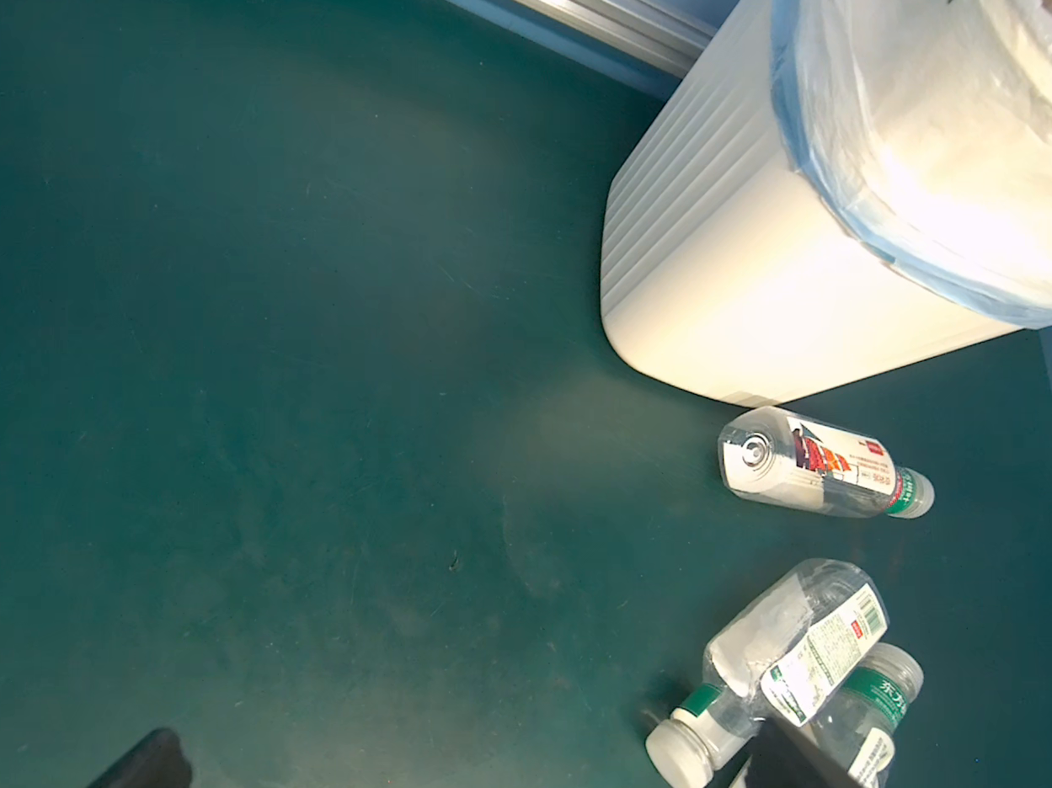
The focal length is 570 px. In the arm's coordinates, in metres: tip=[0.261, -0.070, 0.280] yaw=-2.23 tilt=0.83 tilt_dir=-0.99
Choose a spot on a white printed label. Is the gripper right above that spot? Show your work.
White printed label: at (806, 677)
Where the gripper would land: (303, 649)
Error right in the image ≈ 0.334 m
Error up in the image ≈ -0.022 m
Image right, in the arm's axes = (cos(yaw), sin(yaw)) = (cos(-2.23), sin(-2.23)) = (-0.612, -0.790)
Image up, in the arm's axes = (-sin(yaw), cos(yaw)) = (0.790, -0.612)
Move = error right · image right + error up · image up = 0.334 · (-0.612, -0.790) + (-0.022) · (0.790, -0.612) = (-0.222, -0.250) m
New position = tip + move = (0.261, -0.070) + (-0.222, -0.250) = (0.039, -0.320) m
Length of the move = √((-0.222)² + (-0.250)²) = 0.334 m
Lined up (within 0.02 m)? 0.334 ≥ 0.02, so no
